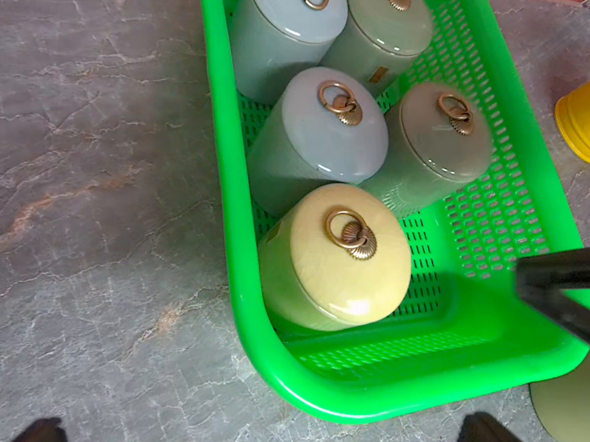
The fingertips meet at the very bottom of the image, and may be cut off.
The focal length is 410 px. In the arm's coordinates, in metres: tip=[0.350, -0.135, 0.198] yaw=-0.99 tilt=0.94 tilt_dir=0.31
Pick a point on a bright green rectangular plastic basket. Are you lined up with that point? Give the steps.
Bright green rectangular plastic basket: at (398, 379)
Going straight down, the gripper lands at: (158, 413)
Gap right in the picture: about 0.112 m
Gap up in the picture: about 0.016 m
Picture right, in the arm's axes = (cos(yaw), sin(yaw)) = (cos(-0.99), sin(-0.99)) = (0.549, -0.836)
Picture up, in the arm's axes = (-sin(yaw), cos(yaw)) = (0.836, 0.549)
Move = gap right * picture right + gap up * picture up = 0.112 * (0.549, -0.836) + 0.016 * (0.836, 0.549) = (0.075, -0.085) m
Goal = tip + move = (0.350, -0.135) + (0.075, -0.085) = (0.425, -0.220) m
Distance to move = sqrt(0.075^2 + (-0.085)^2) = 0.113 m
Lined up (within 0.02 m)? 0.113 >= 0.02, so no
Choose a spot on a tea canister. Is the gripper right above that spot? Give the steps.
Tea canister: at (321, 141)
Going straight down, the gripper lands at: (158, 413)
Gap right in the picture: about 0.073 m
Gap up in the picture: about 0.144 m
Picture right, in the arm's axes = (cos(yaw), sin(yaw)) = (cos(-0.99), sin(-0.99)) = (0.549, -0.836)
Picture up, in the arm's axes = (-sin(yaw), cos(yaw)) = (0.836, 0.549)
Move = gap right * picture right + gap up * picture up = 0.073 * (0.549, -0.836) + 0.144 * (0.836, 0.549) = (0.160, 0.018) m
Goal = tip + move = (0.350, -0.135) + (0.160, 0.018) = (0.510, -0.117) m
Distance to move = sqrt(0.160^2 + 0.018^2) = 0.161 m
Lined up (within 0.02 m)? 0.161 >= 0.02, so no
